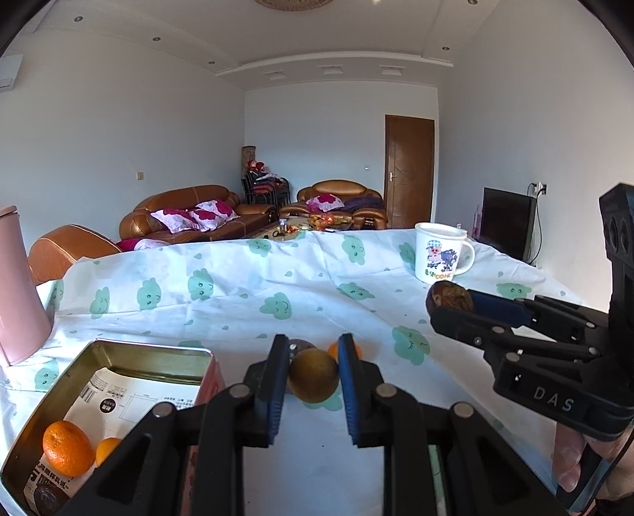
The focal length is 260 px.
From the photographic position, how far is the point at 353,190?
12.828 ft

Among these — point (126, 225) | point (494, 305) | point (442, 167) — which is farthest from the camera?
point (442, 167)

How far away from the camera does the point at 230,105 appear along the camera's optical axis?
3.784 meters

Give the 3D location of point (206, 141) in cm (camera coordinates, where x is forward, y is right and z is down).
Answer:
(336.7, -166.8, -180.4)

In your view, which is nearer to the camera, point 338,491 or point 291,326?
point 338,491

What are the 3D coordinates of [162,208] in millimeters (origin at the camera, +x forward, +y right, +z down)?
(2377, -1664, -563)

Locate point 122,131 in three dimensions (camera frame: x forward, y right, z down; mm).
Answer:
(1900, -2055, -1410)

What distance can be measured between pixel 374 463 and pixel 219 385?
0.436ft

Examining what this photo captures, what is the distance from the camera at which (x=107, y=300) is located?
0.311 m

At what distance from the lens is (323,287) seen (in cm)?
40.2

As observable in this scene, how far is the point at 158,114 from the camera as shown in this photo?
7.705 ft

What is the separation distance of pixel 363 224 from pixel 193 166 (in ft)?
8.273

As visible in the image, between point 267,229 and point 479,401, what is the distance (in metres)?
2.196

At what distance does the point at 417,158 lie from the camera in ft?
13.017

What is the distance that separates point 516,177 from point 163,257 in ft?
8.159

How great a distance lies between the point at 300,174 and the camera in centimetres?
440.8

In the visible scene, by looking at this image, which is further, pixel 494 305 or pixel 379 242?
pixel 379 242

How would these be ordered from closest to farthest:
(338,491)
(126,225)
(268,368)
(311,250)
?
1. (268,368)
2. (338,491)
3. (311,250)
4. (126,225)

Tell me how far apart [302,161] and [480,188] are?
2.981 meters

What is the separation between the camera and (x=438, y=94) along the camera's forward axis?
11.354ft

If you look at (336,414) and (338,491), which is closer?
(338,491)

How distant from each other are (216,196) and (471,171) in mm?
3392

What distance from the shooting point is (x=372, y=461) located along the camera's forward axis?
0.441ft
